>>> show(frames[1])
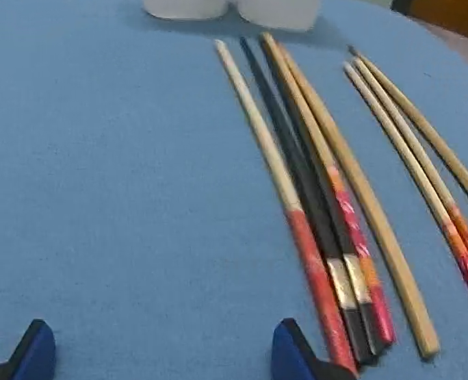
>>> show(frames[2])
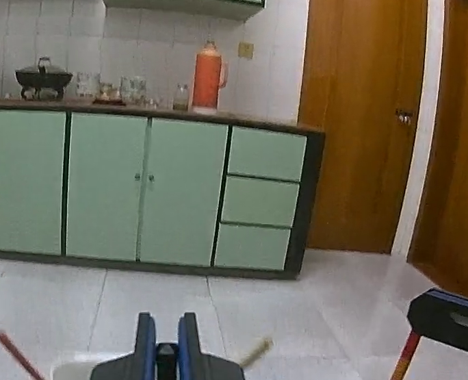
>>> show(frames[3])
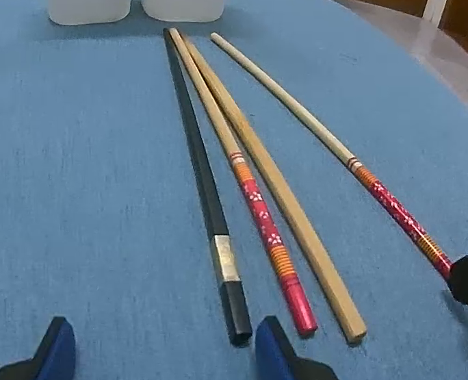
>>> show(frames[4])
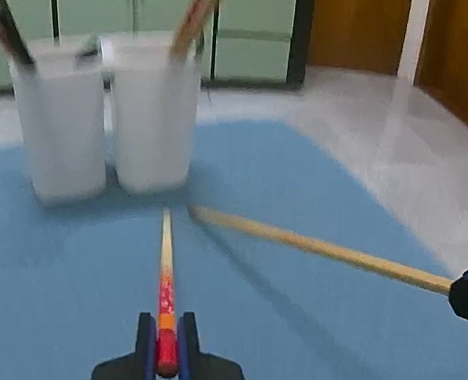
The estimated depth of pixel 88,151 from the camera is 33 cm.
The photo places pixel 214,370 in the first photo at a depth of 12 cm.
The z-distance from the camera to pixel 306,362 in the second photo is 145 cm.
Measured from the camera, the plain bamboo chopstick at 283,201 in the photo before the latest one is 18 cm away.
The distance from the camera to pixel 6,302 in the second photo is 148 cm.
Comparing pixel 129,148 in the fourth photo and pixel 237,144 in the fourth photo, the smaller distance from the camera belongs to pixel 129,148 in the fourth photo.
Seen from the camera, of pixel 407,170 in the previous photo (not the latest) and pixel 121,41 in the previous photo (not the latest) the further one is pixel 121,41 in the previous photo (not the latest).
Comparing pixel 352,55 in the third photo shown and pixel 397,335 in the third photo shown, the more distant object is pixel 352,55 in the third photo shown.
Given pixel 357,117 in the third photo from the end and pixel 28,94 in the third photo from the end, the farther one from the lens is pixel 357,117 in the third photo from the end.
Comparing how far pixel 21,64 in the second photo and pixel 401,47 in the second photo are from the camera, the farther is pixel 401,47 in the second photo.
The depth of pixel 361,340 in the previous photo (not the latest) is 14 cm.
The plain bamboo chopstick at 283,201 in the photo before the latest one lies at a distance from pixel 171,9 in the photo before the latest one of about 21 cm.
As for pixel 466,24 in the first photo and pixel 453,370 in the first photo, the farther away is pixel 466,24 in the first photo.
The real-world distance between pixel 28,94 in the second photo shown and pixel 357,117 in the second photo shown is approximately 196 cm.
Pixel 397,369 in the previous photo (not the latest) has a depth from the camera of 13 cm.
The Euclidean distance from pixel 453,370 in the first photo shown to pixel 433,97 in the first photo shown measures 22 cm.
